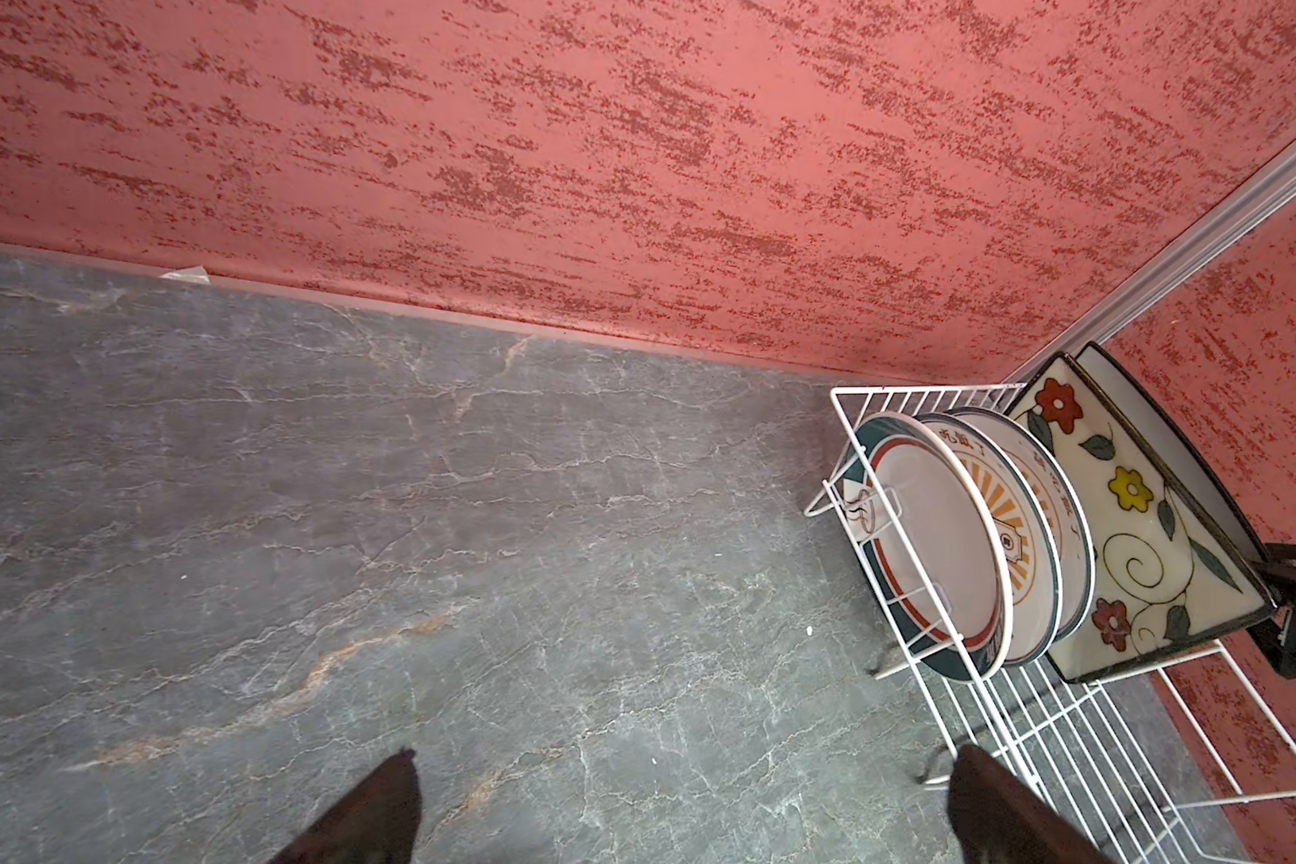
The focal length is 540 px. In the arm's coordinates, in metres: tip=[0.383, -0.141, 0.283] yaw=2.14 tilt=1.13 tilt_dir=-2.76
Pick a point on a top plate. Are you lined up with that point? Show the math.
Top plate: pixel (931, 487)
Where the gripper would land if it went straight down: (490, 860)
Error right in the image ≈ 0.262 m
Error up in the image ≈ 0.215 m
Image right, in the arm's axes = (cos(yaw), sin(yaw)) = (cos(2.14), sin(2.14)) = (-0.539, 0.842)
Image up, in the arm's axes = (-sin(yaw), cos(yaw)) = (-0.842, -0.539)
Move = error right × image right + error up × image up = 0.262 × (-0.539, 0.842) + 0.215 × (-0.842, -0.539) = (-0.322, 0.105) m
Target = tip + move = (0.383, -0.141) + (-0.322, 0.105) = (0.061, -0.036) m
Distance to move = √((-0.322)² + 0.105²) = 0.339 m
Lined up (within 0.02 m)? 0.339 ≥ 0.02, so no
